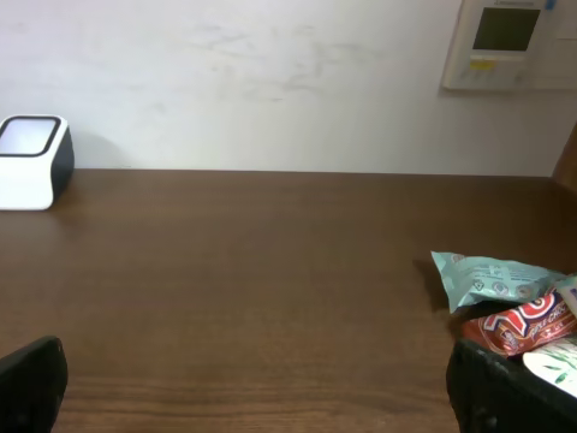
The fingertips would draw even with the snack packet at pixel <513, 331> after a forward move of 15.7 centimeters.
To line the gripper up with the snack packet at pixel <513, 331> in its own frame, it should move 19.3 centimeters to the right and 12.8 centimeters down.
